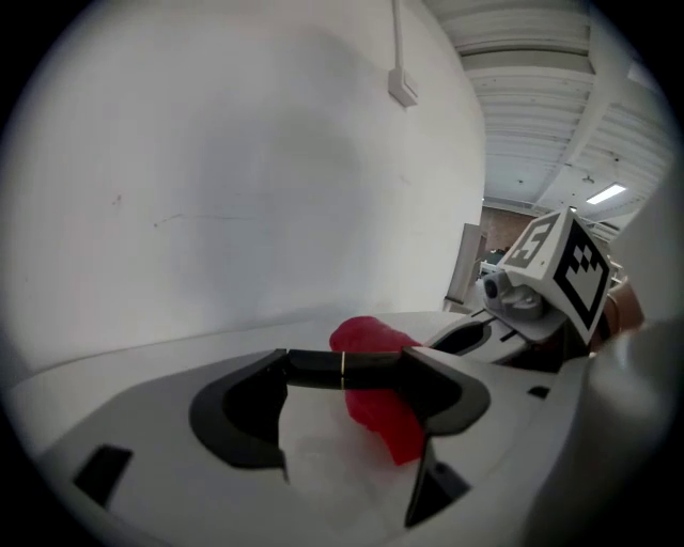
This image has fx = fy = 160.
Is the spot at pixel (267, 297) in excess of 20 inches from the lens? no
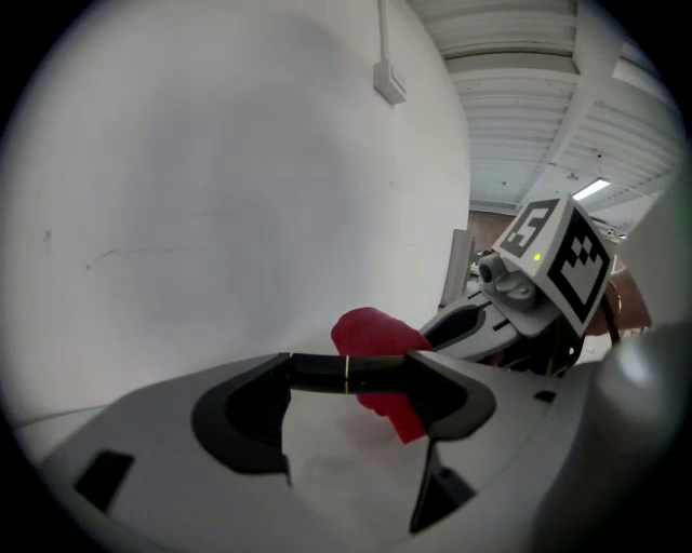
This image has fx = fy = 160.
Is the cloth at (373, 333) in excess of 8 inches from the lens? no
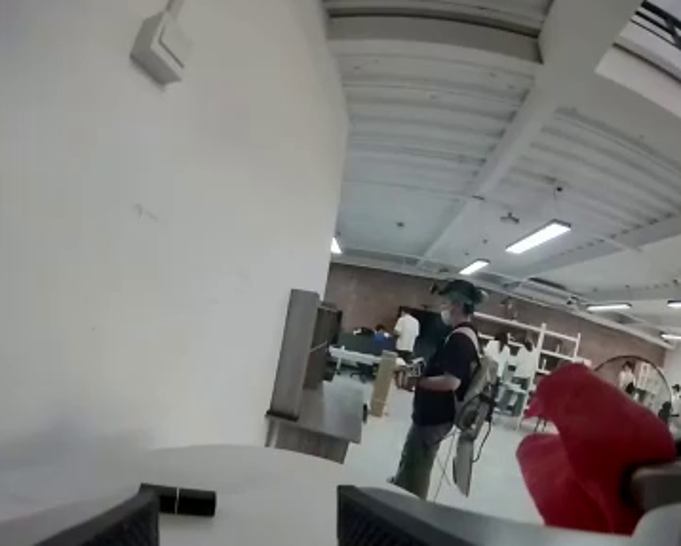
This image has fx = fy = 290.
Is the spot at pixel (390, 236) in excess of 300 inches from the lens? no
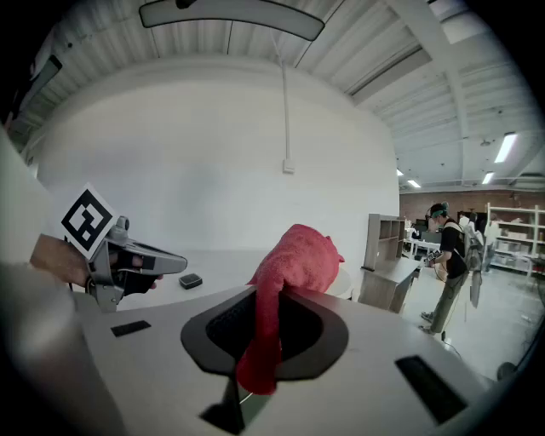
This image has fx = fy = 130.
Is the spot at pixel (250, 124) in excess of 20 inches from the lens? yes
